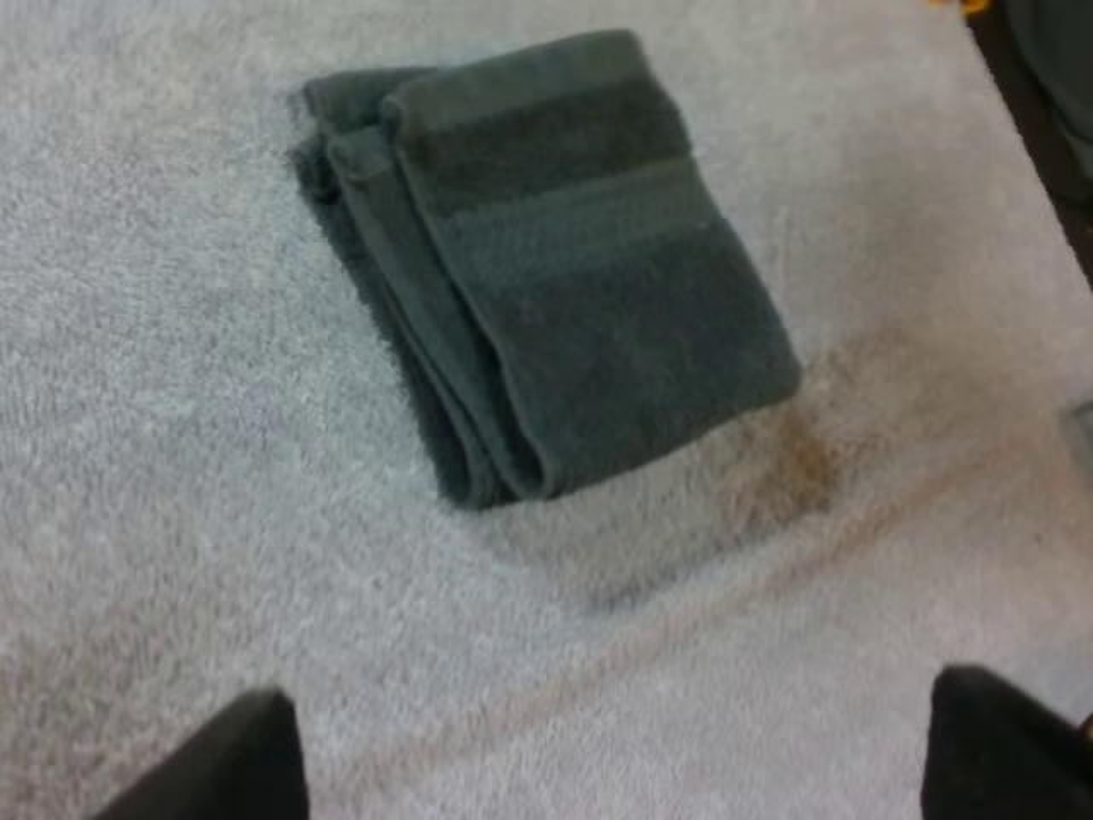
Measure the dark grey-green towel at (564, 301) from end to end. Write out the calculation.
Physical size ≈ 13.4 cm
Edge pixels: (458, 69), (639, 463)
Size in pixels = √((639 - 458)² + (463 - 69)²) = 434 px
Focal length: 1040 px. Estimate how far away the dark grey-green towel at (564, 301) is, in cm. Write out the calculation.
Distance = focal length · physical size / size in pixels = 1040 · 13.4 / 434 = 32.1 cm
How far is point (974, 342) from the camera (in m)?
0.483
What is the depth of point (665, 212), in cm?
35.8
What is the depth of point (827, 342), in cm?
42.1
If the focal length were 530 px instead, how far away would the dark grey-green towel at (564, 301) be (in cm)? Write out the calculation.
Distance = focal length · physical size / size in pixels = 530 · 13.4 / 434 = 16.4 cm
